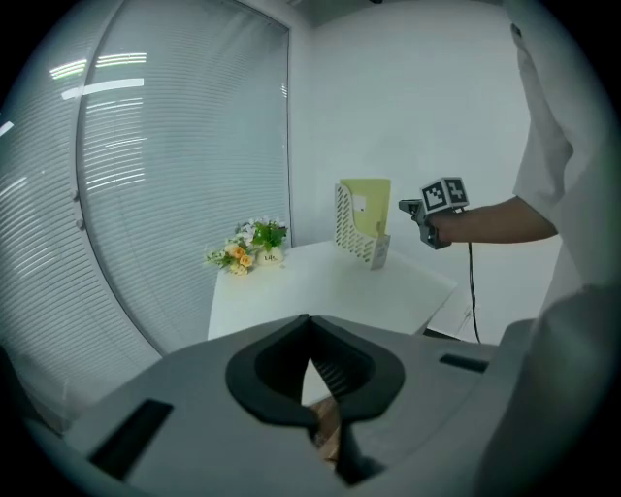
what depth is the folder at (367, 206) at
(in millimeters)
517
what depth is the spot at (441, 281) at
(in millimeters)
437
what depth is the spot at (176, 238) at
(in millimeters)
524
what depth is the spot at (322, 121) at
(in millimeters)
934
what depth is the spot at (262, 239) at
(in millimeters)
509
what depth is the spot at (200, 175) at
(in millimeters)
546
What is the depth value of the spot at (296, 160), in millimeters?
925
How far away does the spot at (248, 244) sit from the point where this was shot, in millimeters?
486
